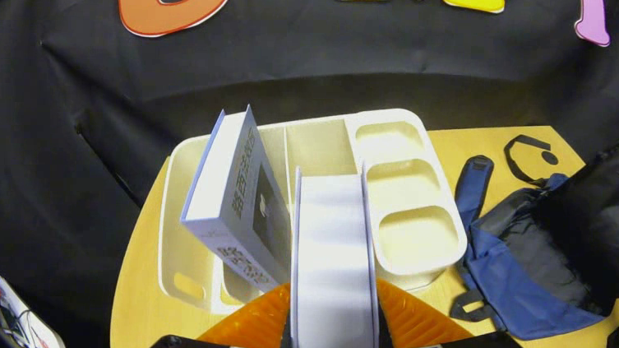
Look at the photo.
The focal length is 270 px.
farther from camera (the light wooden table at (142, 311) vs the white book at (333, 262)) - The light wooden table
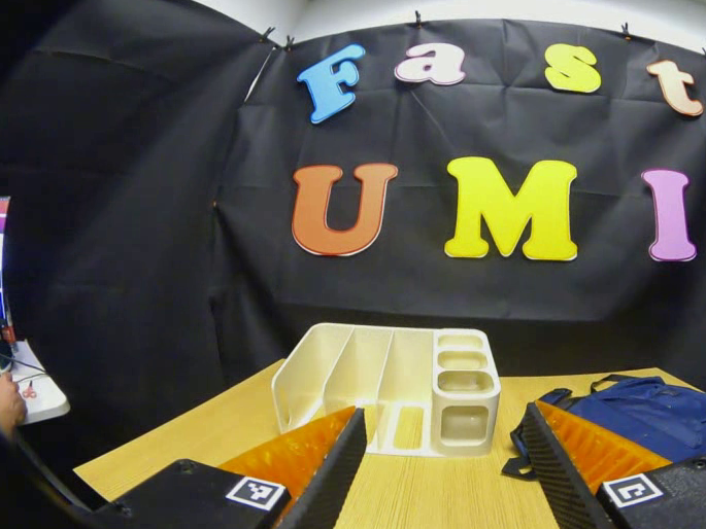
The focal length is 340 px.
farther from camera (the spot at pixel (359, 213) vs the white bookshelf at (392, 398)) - The spot at pixel (359, 213)
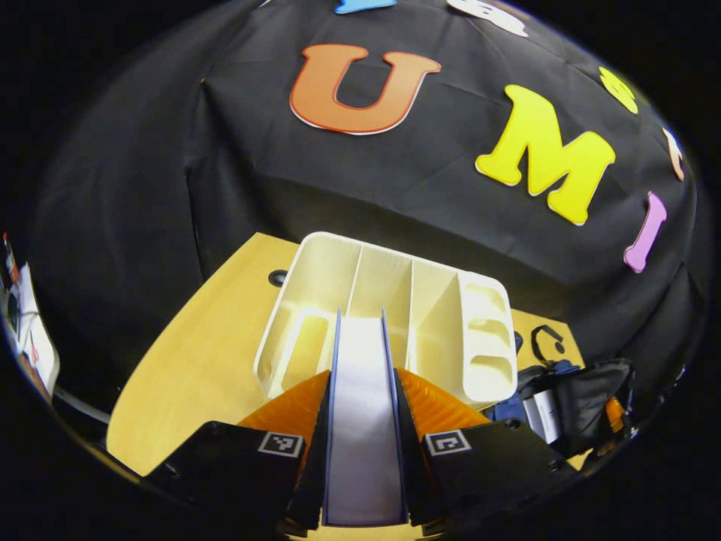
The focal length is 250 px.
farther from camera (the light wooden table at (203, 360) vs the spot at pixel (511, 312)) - The spot at pixel (511, 312)
